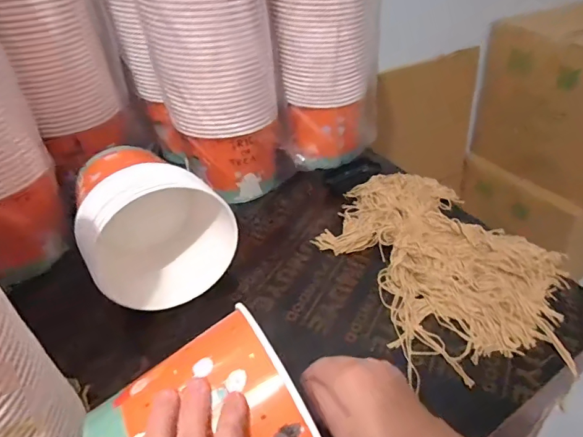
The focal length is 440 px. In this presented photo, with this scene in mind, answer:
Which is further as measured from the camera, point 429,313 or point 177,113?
point 177,113

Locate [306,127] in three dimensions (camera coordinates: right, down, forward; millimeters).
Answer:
(29, -159, 762)

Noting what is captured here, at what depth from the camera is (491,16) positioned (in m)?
1.43

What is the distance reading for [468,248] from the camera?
582 millimetres

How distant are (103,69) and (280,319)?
47.4 cm

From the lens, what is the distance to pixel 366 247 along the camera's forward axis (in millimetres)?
633

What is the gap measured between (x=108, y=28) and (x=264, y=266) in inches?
17.56

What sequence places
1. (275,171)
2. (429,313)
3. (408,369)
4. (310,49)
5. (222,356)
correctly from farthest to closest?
(275,171), (310,49), (429,313), (408,369), (222,356)

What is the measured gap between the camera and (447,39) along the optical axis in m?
1.67

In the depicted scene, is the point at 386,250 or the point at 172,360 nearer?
the point at 172,360

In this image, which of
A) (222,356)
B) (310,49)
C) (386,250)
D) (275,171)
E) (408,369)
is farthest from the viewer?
(275,171)

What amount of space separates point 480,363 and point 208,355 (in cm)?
30.9

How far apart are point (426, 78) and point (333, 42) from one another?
1331mm

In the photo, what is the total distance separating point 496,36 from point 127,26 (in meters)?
1.21

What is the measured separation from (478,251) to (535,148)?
1.10 metres

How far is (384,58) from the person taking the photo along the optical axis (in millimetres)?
1962

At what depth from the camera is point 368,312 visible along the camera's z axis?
55.1 centimetres

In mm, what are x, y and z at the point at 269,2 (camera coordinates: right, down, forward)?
(-31, -335, 683)

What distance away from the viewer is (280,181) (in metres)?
0.80

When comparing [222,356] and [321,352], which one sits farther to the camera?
[321,352]

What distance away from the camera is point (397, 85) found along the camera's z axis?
1.98m

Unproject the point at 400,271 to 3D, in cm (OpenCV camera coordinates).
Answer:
(14.9, 7.2, 57.5)

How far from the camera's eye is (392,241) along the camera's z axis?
0.61m
